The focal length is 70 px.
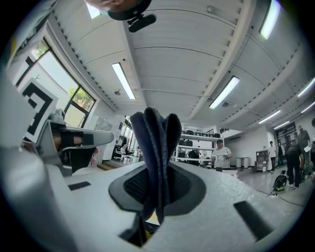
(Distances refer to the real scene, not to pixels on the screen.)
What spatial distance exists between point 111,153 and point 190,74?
14.017 ft

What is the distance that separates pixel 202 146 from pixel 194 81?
15.405 ft

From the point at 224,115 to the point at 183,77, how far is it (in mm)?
2633

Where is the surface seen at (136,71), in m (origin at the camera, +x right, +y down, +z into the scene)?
(-0.509, -1.257, 1.539)

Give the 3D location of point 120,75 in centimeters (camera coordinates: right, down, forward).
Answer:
(-87.2, -111.2, 144.8)

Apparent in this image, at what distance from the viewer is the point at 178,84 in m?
1.857

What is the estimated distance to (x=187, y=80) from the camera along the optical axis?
1674 mm

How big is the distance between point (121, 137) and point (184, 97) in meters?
4.470

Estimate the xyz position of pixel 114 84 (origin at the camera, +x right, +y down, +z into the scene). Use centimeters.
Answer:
(-148.5, -134.6, 219.3)

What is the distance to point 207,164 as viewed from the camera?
3157mm

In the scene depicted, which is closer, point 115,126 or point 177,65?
point 177,65

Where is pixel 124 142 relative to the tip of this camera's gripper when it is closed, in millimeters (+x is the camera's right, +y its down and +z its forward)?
(-2151, 1221, 4431)

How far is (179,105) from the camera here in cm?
277.4

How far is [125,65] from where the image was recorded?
1504 millimetres

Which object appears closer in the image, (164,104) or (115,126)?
(164,104)

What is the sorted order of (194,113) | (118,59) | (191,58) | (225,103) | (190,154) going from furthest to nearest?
(190,154) → (194,113) → (225,103) → (118,59) → (191,58)

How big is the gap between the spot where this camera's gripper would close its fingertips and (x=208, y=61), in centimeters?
200.1

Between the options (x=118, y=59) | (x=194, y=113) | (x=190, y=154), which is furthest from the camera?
(x=190, y=154)

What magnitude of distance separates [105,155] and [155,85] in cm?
338.9

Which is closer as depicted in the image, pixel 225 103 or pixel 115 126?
pixel 225 103

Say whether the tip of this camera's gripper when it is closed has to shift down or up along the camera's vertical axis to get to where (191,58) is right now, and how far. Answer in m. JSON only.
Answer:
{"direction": "up", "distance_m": 1.405}

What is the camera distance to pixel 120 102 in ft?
10.553

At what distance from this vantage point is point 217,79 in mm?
1247

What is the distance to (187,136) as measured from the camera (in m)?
2.633

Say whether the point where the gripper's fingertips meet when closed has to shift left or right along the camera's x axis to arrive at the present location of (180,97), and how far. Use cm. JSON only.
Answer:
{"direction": "right", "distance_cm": 76.6}

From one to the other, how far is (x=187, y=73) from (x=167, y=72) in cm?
47.8

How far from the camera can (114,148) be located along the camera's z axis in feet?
11.592
